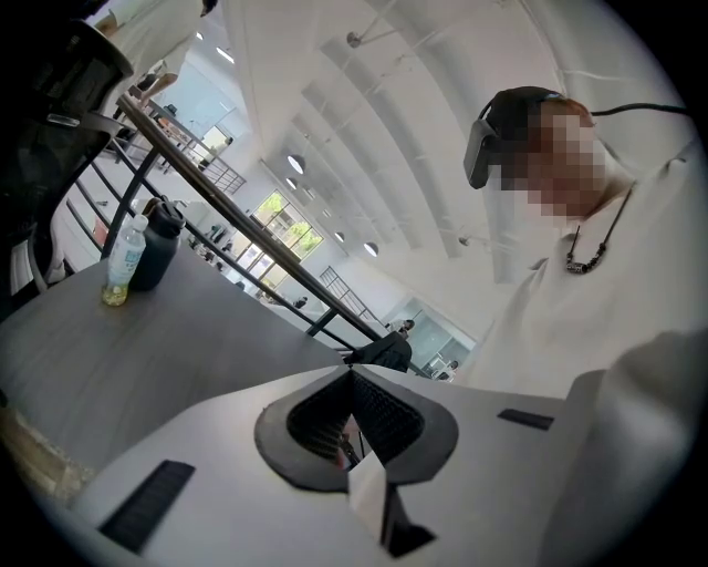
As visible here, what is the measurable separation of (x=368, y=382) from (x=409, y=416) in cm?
3.1

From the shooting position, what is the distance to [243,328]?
1.674 feet

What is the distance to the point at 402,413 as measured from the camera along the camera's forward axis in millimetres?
62

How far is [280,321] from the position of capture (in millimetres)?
747

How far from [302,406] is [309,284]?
0.870 m

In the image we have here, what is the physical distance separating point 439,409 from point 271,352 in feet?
2.087

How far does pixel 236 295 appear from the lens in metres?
0.590

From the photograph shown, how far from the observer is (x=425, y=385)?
0.244 ft

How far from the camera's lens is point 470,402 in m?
0.054

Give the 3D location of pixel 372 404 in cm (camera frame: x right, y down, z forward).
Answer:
(0.9, 6.7, 8.0)

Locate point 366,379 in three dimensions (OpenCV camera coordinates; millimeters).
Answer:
(6, 54, 86)

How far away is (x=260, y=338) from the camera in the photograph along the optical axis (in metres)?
0.551

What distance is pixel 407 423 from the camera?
58 millimetres

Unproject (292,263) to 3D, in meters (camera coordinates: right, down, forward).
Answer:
(-0.320, -0.101, 0.816)

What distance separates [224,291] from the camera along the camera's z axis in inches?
21.26
